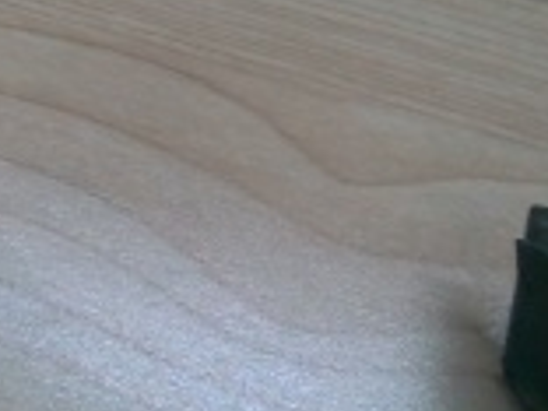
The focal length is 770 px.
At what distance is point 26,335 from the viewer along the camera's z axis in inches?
3.89

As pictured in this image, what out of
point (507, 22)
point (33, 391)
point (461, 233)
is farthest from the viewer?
point (507, 22)

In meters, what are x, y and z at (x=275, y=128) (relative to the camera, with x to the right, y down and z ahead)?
(0.000, -0.012, 0.120)

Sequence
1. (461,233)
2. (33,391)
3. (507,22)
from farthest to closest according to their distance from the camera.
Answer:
(507,22), (461,233), (33,391)

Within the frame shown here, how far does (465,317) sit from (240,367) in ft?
0.104

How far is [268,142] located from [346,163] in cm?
1.2

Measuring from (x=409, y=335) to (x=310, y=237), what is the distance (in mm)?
19

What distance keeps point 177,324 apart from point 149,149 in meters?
0.028

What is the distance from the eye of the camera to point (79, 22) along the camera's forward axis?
12.4cm

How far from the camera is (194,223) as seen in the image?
111 mm

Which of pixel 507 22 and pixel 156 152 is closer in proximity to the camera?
pixel 156 152

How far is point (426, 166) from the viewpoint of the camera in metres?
0.121

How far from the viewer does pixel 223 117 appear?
0.120 m

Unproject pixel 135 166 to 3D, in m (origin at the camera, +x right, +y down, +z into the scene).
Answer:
(-0.021, -0.006, 0.113)

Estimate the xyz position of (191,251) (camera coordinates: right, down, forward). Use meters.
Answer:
(-0.012, 0.006, 0.108)

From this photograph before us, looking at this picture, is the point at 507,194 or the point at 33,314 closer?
the point at 33,314

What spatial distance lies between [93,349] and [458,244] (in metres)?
0.054

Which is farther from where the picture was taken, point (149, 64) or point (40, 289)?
point (149, 64)

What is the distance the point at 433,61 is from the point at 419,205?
27mm

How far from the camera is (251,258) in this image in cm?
10.9

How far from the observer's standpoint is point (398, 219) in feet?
0.381

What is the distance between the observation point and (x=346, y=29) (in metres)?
0.132

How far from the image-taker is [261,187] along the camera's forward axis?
115 millimetres
